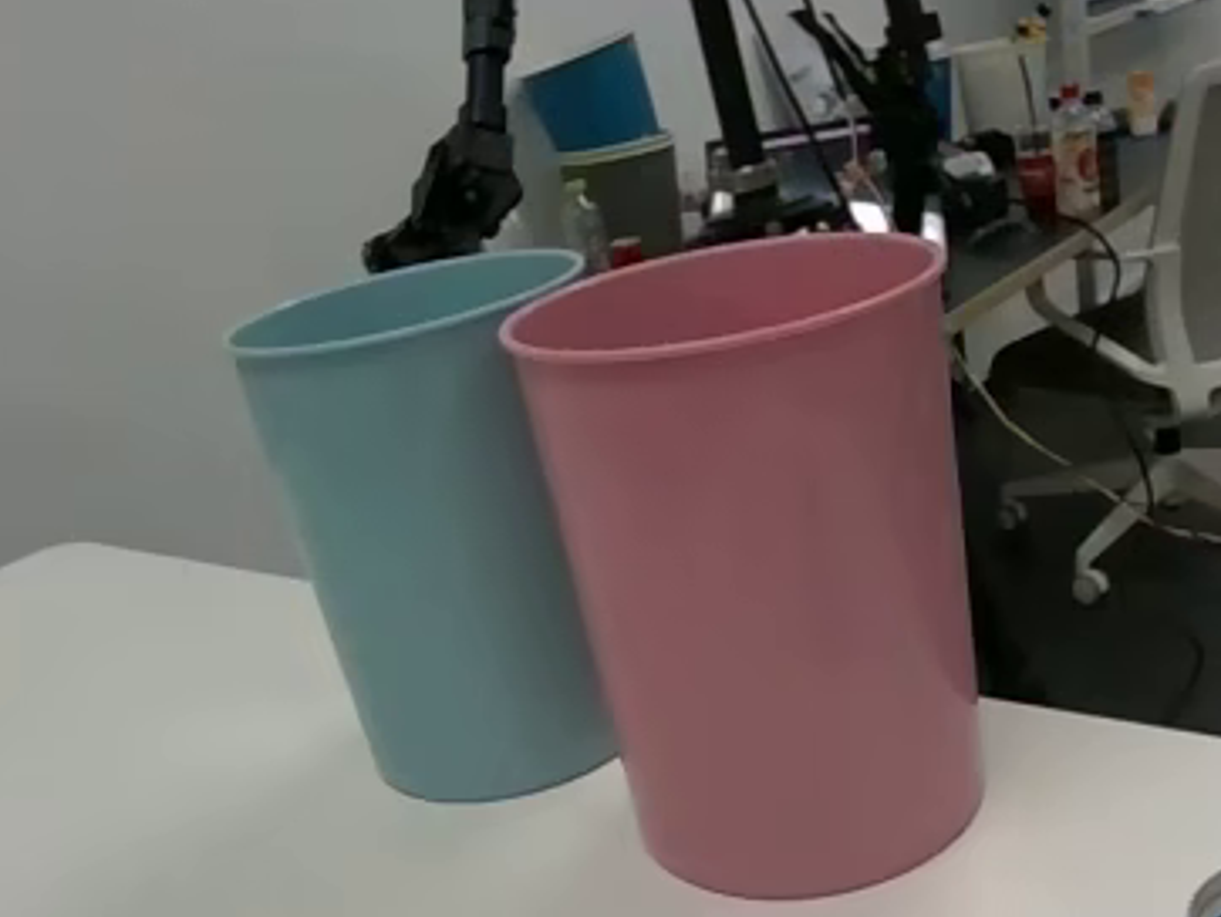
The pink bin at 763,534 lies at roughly 44.2cm from the camera.
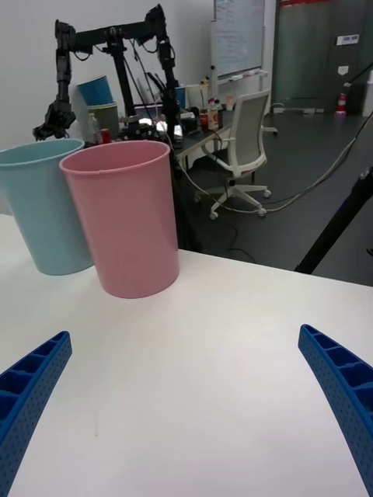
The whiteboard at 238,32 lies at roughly 338.8cm from the camera.
